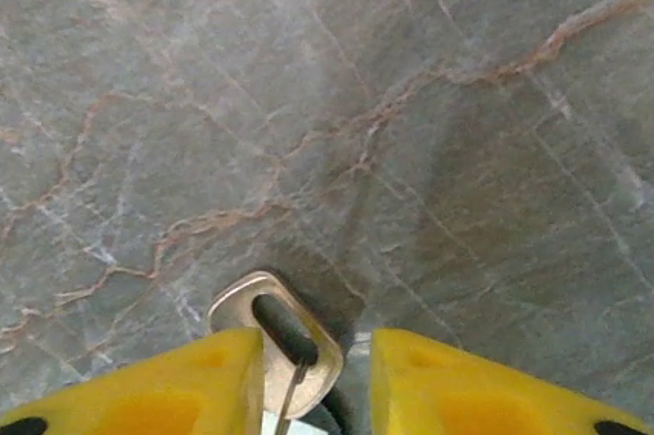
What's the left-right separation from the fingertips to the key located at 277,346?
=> 0.7 cm left.
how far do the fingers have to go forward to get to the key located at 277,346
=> 0.7 cm.
